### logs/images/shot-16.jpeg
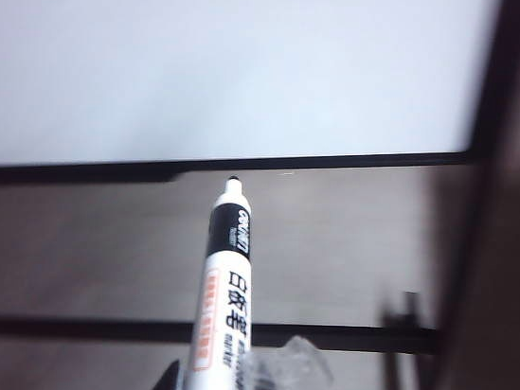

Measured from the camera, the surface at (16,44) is 44.8cm away.
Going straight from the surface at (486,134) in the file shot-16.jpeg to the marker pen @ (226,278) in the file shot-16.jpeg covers 39.6cm.
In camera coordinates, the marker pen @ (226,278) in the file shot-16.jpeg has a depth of 11.8cm.
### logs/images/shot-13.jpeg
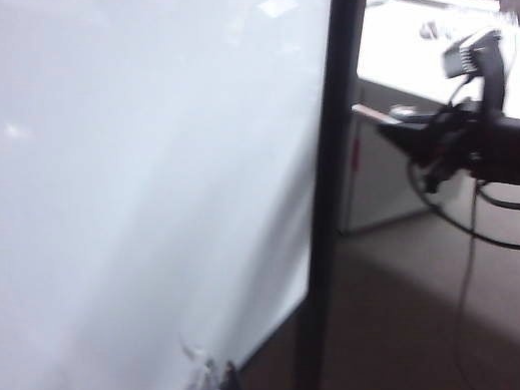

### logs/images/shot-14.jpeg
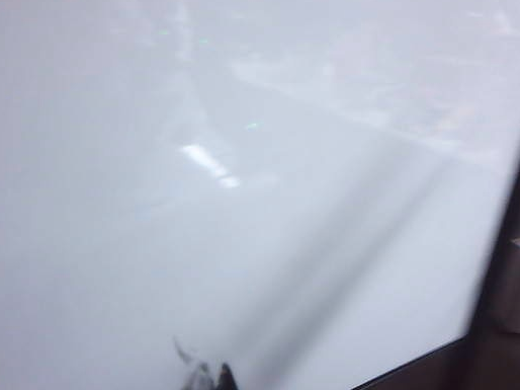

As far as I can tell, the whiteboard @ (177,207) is 39.7cm from the camera.
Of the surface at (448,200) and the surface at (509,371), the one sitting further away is the surface at (509,371).
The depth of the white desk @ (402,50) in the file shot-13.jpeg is 107.5cm.
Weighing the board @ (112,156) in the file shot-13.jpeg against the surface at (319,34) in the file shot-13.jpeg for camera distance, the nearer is the board @ (112,156) in the file shot-13.jpeg.
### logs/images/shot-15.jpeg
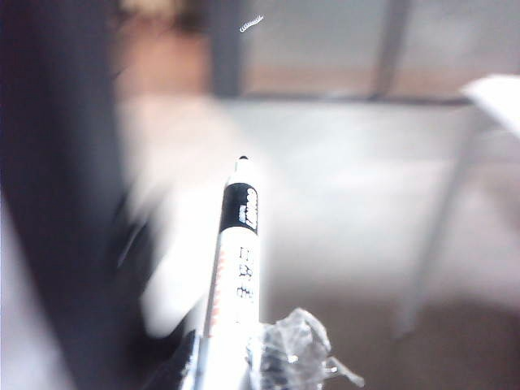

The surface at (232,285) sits 10.7cm from the camera.
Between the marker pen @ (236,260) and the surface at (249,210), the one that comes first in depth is the marker pen @ (236,260).
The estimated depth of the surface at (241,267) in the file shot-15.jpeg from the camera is 11.4cm.
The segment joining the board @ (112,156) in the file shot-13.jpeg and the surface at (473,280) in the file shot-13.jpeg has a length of 155.2cm.
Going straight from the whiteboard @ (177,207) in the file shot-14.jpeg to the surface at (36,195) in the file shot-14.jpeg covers 11.1cm.
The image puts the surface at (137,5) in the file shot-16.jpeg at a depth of 40.5cm.
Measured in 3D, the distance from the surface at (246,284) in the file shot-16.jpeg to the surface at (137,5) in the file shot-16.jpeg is 36.5cm.
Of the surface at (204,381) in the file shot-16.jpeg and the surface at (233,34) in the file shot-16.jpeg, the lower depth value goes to the surface at (204,381) in the file shot-16.jpeg.
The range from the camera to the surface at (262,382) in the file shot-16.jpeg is 9.0cm.
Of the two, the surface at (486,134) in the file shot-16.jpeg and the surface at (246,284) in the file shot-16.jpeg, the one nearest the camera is the surface at (246,284) in the file shot-16.jpeg.
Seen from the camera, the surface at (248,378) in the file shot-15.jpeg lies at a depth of 8.5cm.
